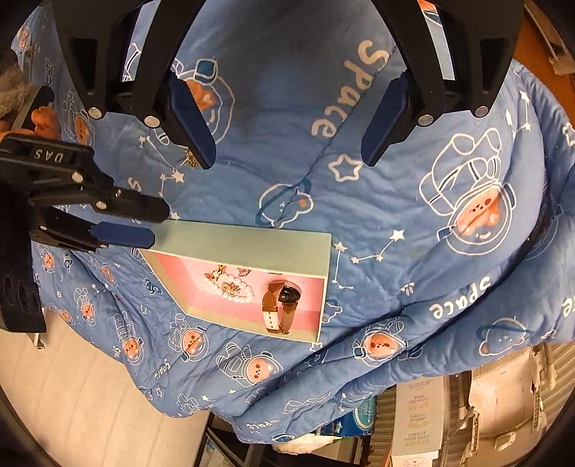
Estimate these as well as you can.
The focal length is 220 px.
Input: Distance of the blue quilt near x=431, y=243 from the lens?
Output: 16.0 cm.
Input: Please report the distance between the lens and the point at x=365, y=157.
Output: 10.7 cm.
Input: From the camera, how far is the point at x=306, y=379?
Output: 27.0 cm.
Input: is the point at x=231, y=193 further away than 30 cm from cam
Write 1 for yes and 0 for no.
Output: 0
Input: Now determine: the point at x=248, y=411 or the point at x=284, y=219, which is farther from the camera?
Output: The point at x=248, y=411.
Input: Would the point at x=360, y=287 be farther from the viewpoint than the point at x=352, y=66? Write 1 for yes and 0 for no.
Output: 1
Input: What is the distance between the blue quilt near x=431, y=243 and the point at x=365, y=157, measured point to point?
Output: 11.0 cm.
